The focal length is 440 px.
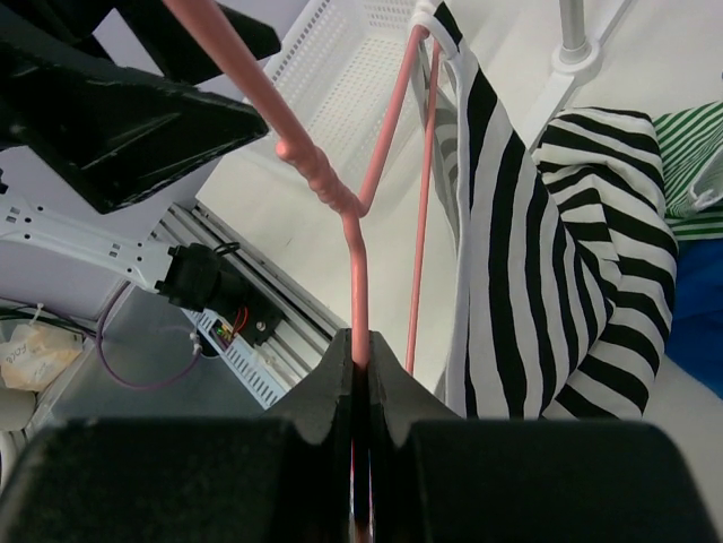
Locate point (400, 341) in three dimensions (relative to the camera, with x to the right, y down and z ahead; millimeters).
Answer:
(43, 81, 555)

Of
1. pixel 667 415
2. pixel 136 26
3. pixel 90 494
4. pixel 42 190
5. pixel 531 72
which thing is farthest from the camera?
pixel 42 190

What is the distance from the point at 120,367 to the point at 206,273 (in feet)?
1.13

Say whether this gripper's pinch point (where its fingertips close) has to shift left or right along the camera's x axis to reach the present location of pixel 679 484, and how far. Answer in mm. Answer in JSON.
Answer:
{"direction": "right", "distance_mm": 24}

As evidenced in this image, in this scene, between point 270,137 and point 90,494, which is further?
point 270,137

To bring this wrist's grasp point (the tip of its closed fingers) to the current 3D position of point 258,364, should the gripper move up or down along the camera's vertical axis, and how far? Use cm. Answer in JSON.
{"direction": "down", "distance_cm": 11.0}

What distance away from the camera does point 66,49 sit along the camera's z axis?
0.17 meters

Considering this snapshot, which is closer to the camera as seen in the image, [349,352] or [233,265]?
[349,352]

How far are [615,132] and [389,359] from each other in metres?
0.48

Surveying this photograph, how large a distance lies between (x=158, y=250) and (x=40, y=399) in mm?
564

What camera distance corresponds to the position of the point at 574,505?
0.097 ft

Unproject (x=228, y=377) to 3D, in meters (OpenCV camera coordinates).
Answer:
(-0.209, 0.153, 0.671)

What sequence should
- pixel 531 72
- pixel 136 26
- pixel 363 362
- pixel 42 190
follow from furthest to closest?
pixel 42 190 → pixel 531 72 → pixel 136 26 → pixel 363 362

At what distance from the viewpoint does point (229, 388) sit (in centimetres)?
66.2

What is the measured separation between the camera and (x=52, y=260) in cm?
77.7

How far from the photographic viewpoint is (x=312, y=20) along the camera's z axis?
2.357 feet

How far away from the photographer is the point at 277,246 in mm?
712

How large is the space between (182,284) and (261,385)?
0.589 feet

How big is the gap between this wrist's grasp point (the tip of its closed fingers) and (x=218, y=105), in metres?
0.12

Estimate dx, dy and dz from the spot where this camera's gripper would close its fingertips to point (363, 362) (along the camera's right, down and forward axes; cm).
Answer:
(0.1, 0.2, -4.1)

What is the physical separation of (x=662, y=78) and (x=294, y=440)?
63.4 centimetres

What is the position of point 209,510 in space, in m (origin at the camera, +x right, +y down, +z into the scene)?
(-0.010, 0.016, 0.029)

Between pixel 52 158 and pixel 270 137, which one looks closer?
pixel 52 158

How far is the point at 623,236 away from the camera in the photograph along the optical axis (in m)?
0.43

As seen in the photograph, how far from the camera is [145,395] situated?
74.6cm

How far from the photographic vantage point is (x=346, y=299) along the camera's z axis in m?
0.61

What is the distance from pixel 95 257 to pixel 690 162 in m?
0.66
